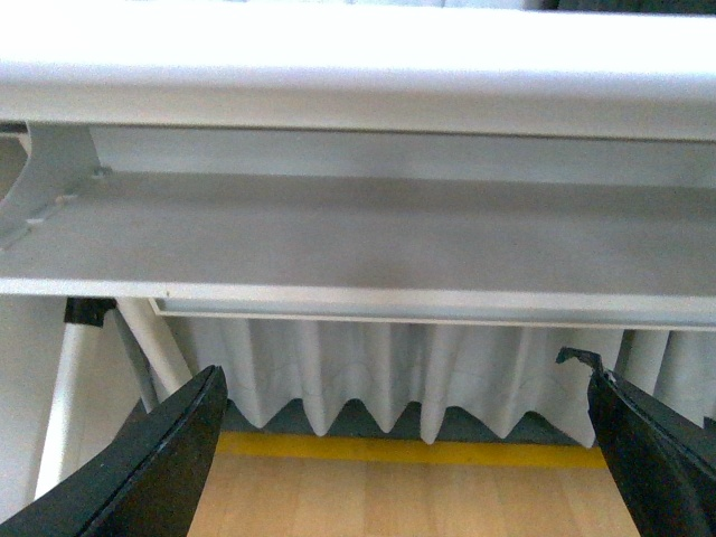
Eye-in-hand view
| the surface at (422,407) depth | 73.9 centimetres |
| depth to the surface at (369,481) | 74.8 centimetres |
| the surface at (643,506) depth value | 8.1 centimetres |
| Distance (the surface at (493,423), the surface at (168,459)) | 68.8 centimetres |
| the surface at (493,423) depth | 68.8 centimetres |
